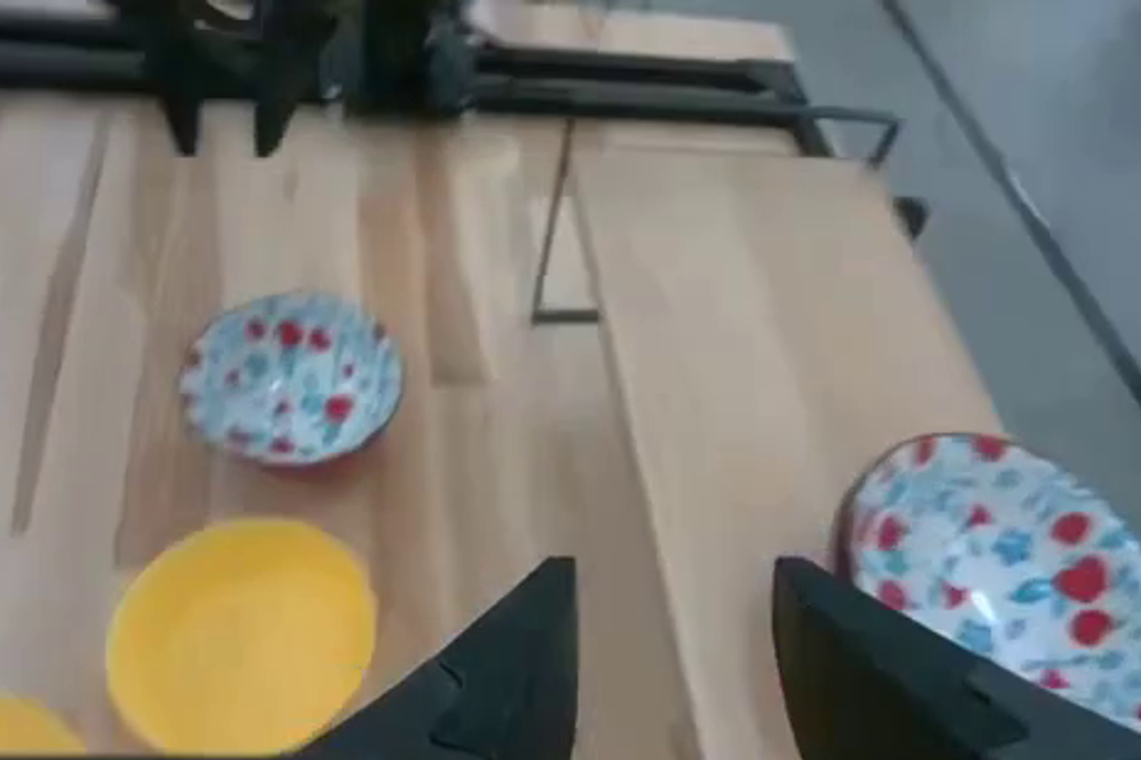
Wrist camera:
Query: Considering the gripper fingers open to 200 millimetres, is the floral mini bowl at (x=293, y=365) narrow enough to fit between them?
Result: Yes.
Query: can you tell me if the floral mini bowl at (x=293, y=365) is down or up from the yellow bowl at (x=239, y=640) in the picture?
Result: up
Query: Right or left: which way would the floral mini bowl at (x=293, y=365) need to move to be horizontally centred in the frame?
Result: right
